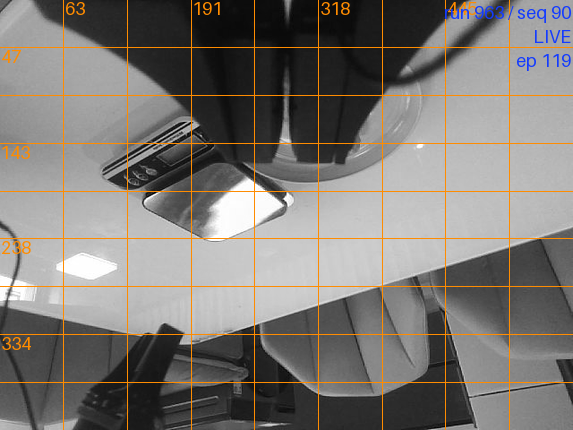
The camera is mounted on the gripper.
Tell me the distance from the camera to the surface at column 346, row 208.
0.650 meters

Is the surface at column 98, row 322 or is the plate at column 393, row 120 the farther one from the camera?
The surface at column 98, row 322

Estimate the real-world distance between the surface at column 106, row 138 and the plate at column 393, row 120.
0.308 meters

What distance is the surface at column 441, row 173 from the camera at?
0.596 meters

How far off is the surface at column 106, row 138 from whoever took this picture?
0.476 meters

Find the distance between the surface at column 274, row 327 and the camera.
1.262 meters

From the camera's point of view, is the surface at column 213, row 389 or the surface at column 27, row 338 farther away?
The surface at column 213, row 389

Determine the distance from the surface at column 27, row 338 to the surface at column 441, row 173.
1.040 meters

